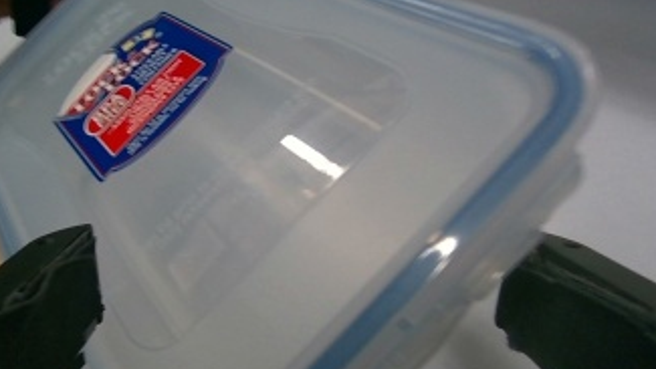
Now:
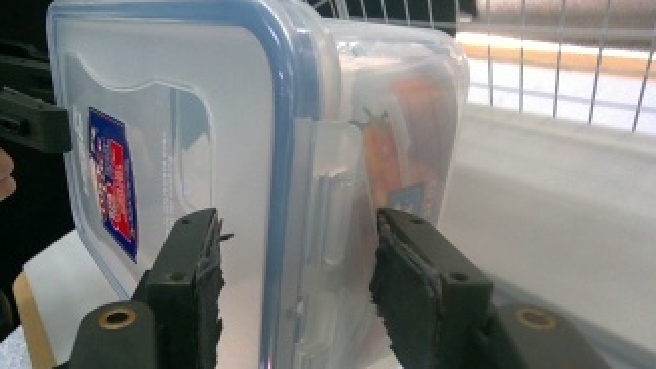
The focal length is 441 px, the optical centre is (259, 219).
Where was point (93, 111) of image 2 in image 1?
moved
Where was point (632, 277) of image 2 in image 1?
out of view
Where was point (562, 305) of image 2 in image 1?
out of view
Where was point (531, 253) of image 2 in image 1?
out of view
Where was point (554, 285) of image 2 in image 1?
out of view
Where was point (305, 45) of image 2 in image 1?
moved
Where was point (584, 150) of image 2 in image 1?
out of view
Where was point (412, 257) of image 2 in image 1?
on the gripper
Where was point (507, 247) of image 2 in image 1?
out of view
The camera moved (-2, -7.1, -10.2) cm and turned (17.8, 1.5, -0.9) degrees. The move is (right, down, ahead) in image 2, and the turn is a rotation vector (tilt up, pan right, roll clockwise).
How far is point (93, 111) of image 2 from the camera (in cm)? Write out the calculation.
In image 1: it moved, so can't triangulate
Depth by eye ≈ 21.1 cm
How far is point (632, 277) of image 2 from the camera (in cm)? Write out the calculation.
In image 1: out of view, so can't triangulate
Depth by eye ≈ 23.4 cm
